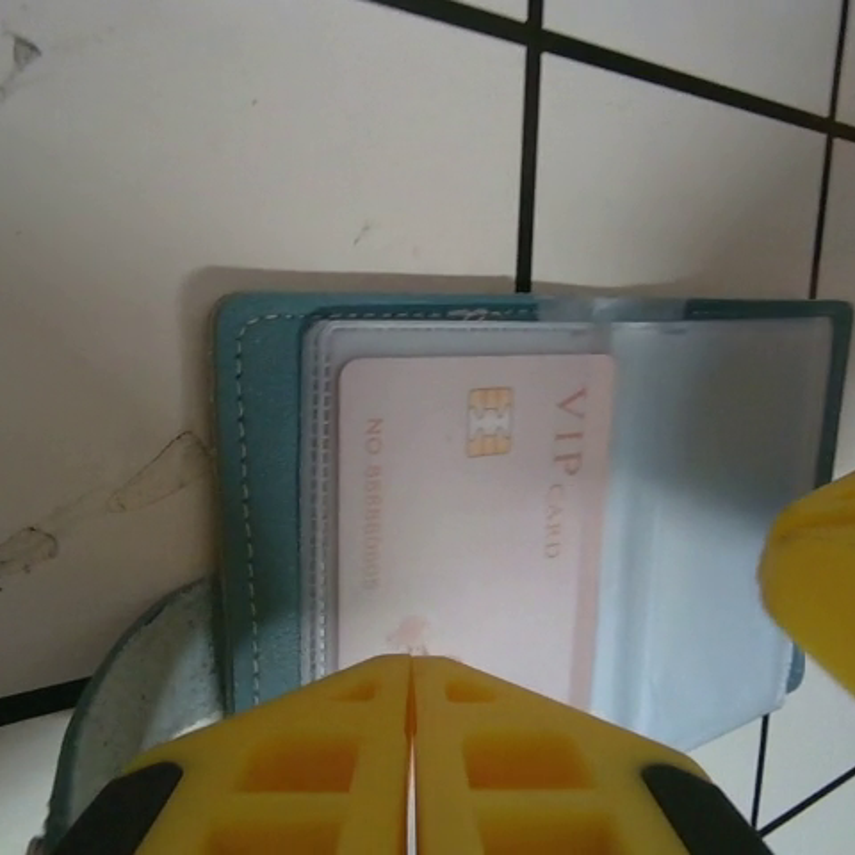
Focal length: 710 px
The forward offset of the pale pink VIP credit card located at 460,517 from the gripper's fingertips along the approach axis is 0.029 meters.
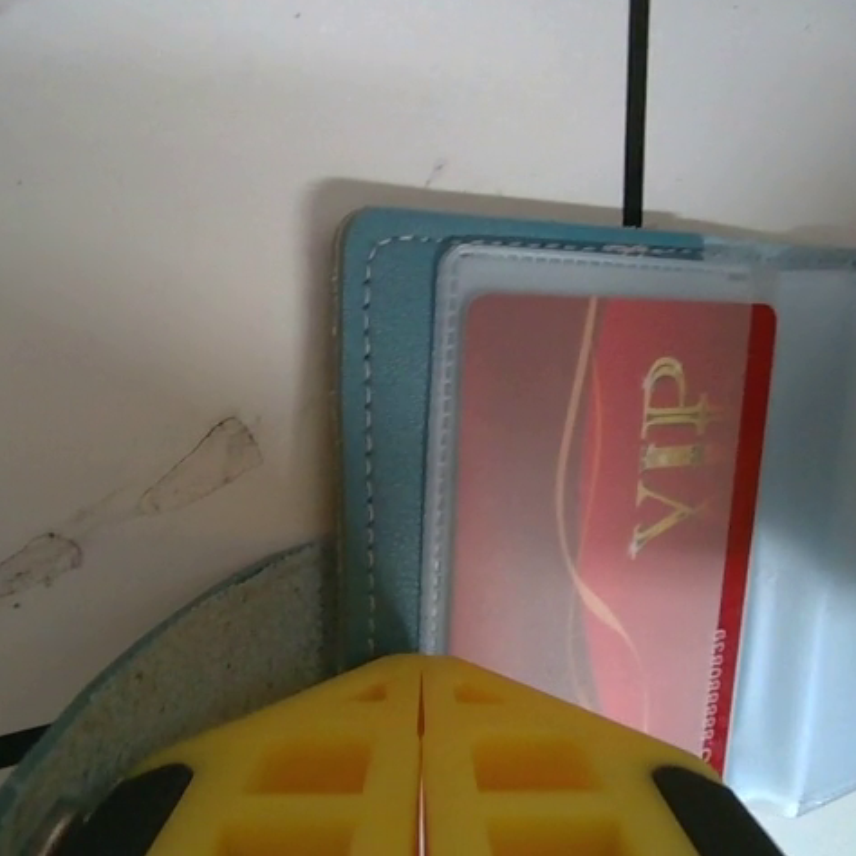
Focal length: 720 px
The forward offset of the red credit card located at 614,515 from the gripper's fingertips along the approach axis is 0.017 meters.
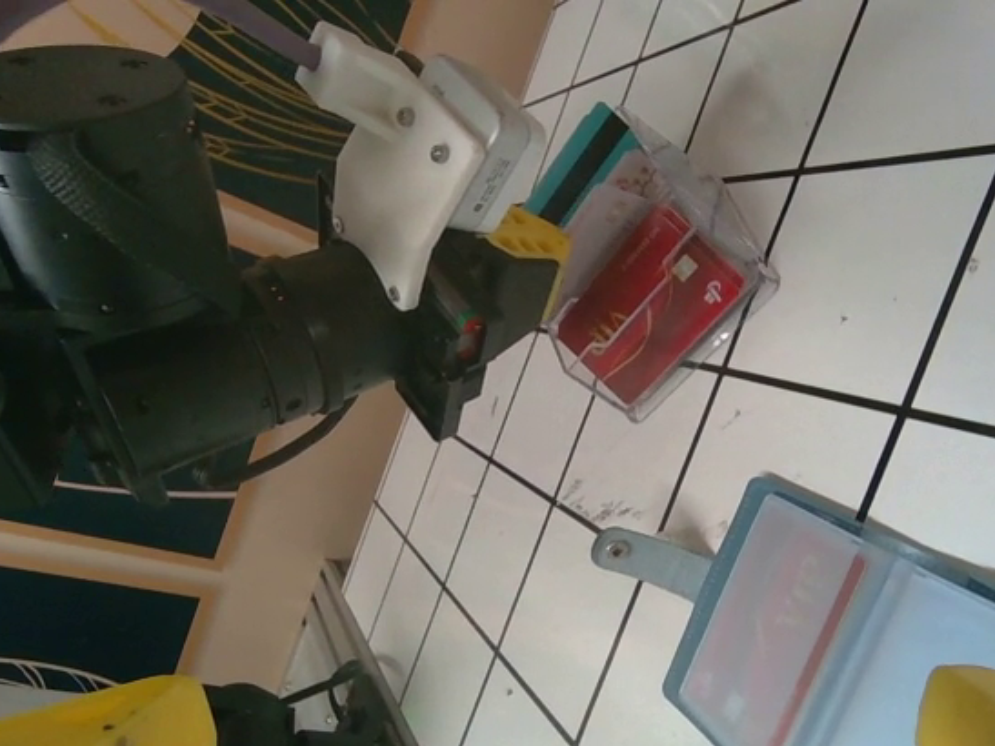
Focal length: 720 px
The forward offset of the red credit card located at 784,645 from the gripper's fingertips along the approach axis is 0.134 meters.
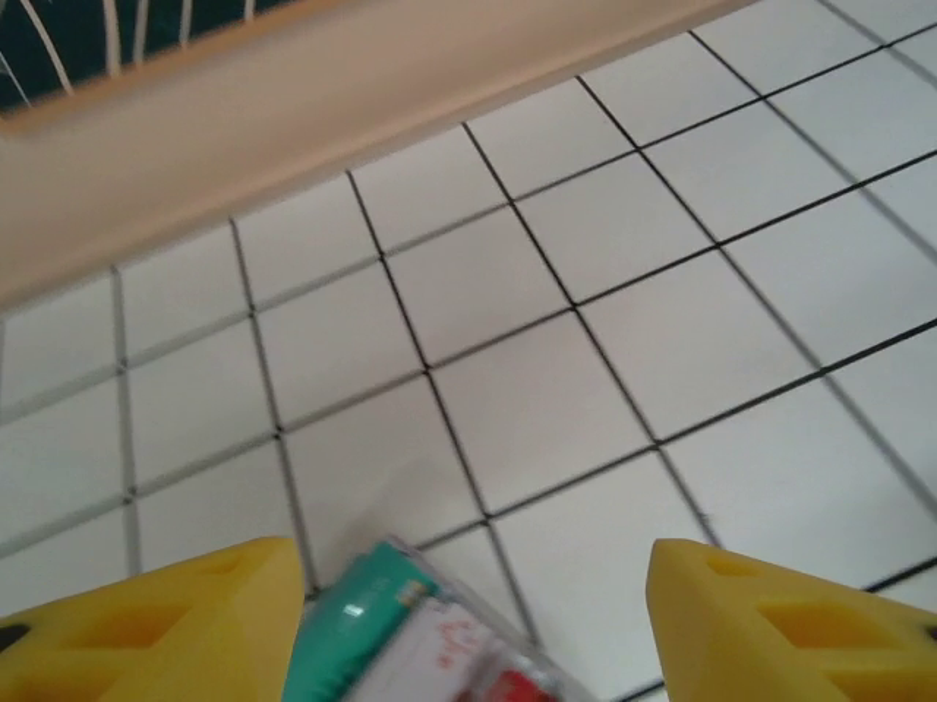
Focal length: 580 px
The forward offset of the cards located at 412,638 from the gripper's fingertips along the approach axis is 0.087 meters.
